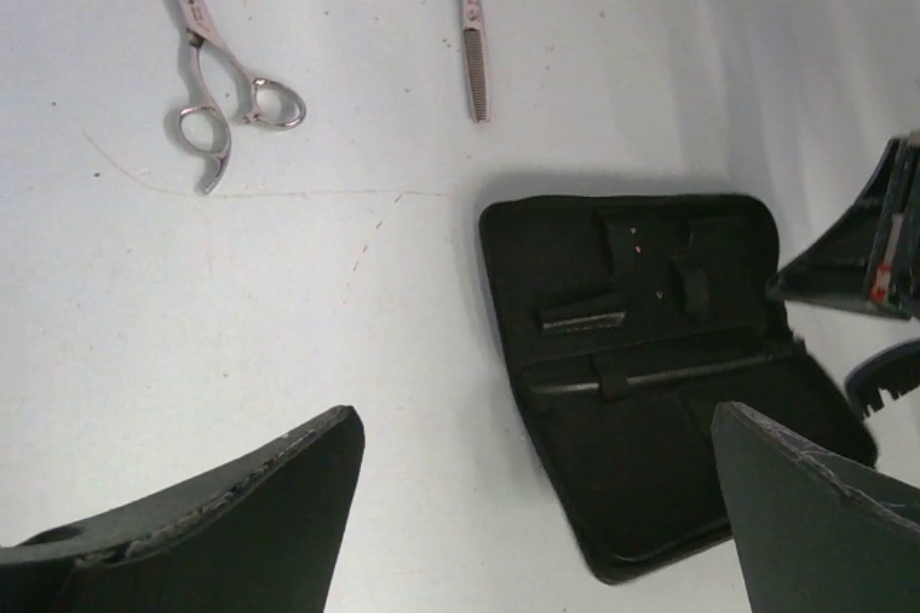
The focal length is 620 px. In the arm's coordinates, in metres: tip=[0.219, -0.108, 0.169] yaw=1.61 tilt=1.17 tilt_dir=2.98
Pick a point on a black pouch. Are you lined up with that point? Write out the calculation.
Black pouch: at (645, 331)
Spot straight below the gripper: (391, 461)
Error right in the picture ≈ 0.143 m
Error up in the picture ≈ 0.079 m
Picture right, in the arm's axes = (cos(yaw), sin(yaw)) = (cos(1.61), sin(1.61)) = (-0.039, 0.999)
Picture up, in the arm's axes = (-sin(yaw), cos(yaw)) = (-0.999, -0.039)
Move = error right × picture right + error up × picture up = 0.143 × (-0.039, 0.999) + 0.079 × (-0.999, -0.039) = (-0.084, 0.140) m
Target = tip + move = (0.219, -0.108) + (-0.084, 0.140) = (0.135, 0.032) m
Length of the move = √((-0.084)² + 0.140²) = 0.163 m
Lined up (within 0.02 m)? 0.163 ≥ 0.02, so no
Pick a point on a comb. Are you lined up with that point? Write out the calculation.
Comb: at (900, 369)
Spot straight below the gripper: (391, 461)
Error right in the picture ≈ 0.393 m
Error up in the picture ≈ 0.081 m
Picture right, in the arm's axes = (cos(yaw), sin(yaw)) = (cos(1.61), sin(1.61)) = (-0.039, 0.999)
Picture up, in the arm's axes = (-sin(yaw), cos(yaw)) = (-0.999, -0.039)
Move = error right × picture right + error up × picture up = 0.393 × (-0.039, 0.999) + 0.081 × (-0.999, -0.039) = (-0.096, 0.389) m
Target = tip + move = (0.219, -0.108) + (-0.096, 0.389) = (0.123, 0.281) m
Length of the move = √((-0.096)² + 0.389²) = 0.401 m
Lined up (within 0.02 m)? 0.401 ≥ 0.02, so no
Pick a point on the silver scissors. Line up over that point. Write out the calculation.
Silver scissors: at (287, 124)
Spot straight below the gripper: (391, 461)
Error right in the picture ≈ -0.063 m
Error up in the picture ≈ 0.165 m
Picture right, in the arm's axes = (cos(yaw), sin(yaw)) = (cos(1.61), sin(1.61)) = (-0.039, 0.999)
Picture up, in the arm's axes = (-sin(yaw), cos(yaw)) = (-0.999, -0.039)
Move = error right × picture right + error up × picture up = -0.063 × (-0.039, 0.999) + 0.165 × (-0.999, -0.039) = (-0.162, -0.069) m
Target = tip + move = (0.219, -0.108) + (-0.162, -0.069) = (0.057, -0.177) m
Length of the move = √((-0.162)² + (-0.069)²) = 0.176 m
Already lined up (within 0.02 m)? 0.176 ≥ 0.02, so no
